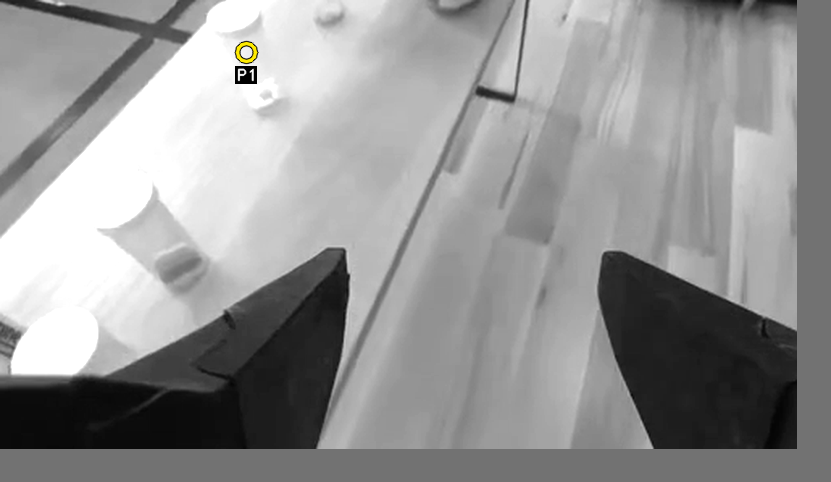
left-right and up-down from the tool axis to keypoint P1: 112mm to the left, 27mm up
